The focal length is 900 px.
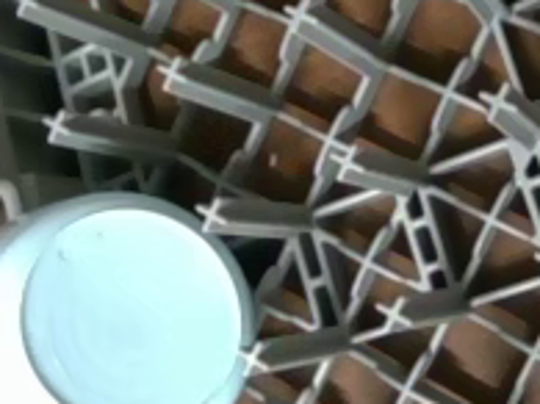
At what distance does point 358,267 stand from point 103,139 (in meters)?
0.117

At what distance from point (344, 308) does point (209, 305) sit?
65 millimetres

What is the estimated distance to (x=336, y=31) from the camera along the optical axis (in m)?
0.321

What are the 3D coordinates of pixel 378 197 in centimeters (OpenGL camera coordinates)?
(4.6, 0.2, -37.2)

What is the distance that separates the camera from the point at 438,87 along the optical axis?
35.4 cm

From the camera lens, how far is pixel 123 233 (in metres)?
0.332

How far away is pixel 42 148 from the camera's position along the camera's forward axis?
418mm

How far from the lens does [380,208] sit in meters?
0.373

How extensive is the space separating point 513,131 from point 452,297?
8.1cm

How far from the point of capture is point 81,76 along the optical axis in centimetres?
44.7

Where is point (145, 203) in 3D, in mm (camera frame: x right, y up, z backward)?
(-45, -1, -338)

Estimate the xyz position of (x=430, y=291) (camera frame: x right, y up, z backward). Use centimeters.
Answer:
(6.2, -3.4, -34.0)

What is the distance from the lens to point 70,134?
1.164ft

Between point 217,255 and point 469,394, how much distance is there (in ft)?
0.385

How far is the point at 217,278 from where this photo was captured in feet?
1.123

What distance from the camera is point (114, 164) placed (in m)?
0.429

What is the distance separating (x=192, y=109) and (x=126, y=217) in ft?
0.311
